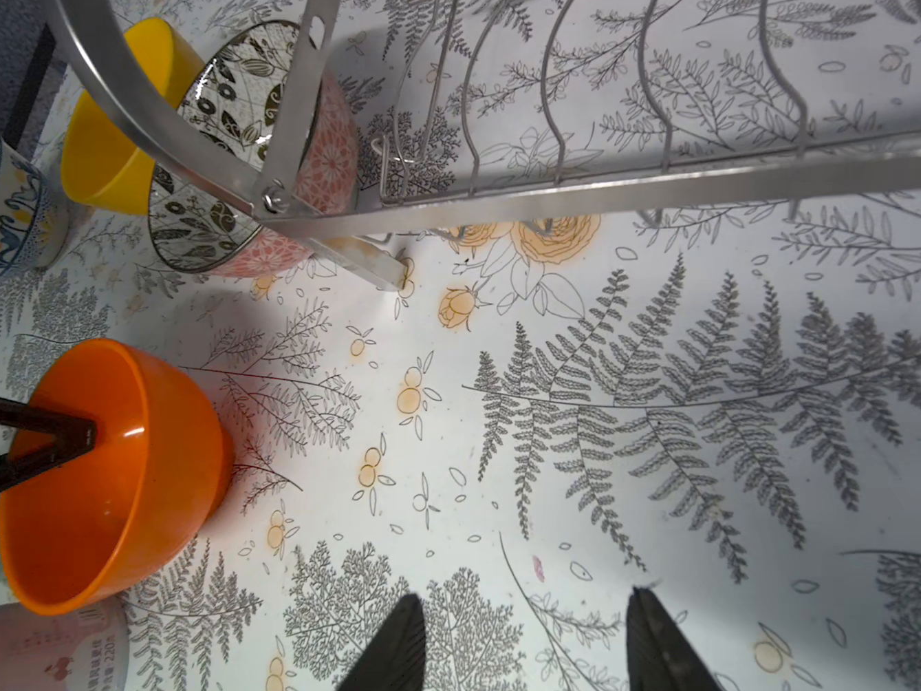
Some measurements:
(1) Tell me if the petal-patterned bowl at (208,237) is up or down from the plain orange round bowl at (103,517) in this photo. Answer in JSON.
Solution: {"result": "up"}
(2) What direction should the gripper shift laterally to get farther from the plain orange round bowl at (103,517)? Answer in JSON.
Solution: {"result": "right"}
(3) Which side of the frame should the petal-patterned bowl at (208,237) be slid toward to align with the gripper? Answer in JSON.
Solution: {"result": "right"}
(4) Would going 5 centimetres forward take the gripper's fingertips beyond the plain orange round bowl at (103,517)? Answer in JSON.
Solution: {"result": false}
